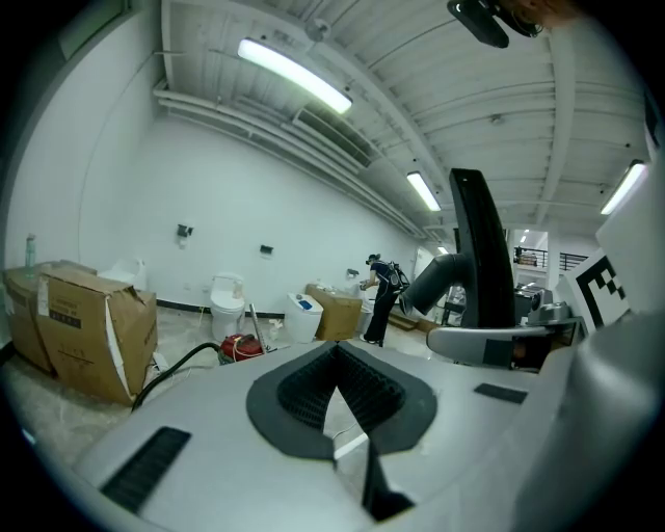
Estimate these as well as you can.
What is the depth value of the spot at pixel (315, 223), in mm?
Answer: 2576mm
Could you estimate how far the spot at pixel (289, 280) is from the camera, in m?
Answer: 2.432m
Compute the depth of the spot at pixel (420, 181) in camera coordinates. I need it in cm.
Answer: 197.2cm
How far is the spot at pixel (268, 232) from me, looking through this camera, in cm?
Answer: 214.9cm
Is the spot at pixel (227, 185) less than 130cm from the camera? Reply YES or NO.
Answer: NO
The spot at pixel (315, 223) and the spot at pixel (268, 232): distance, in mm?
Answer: 791mm
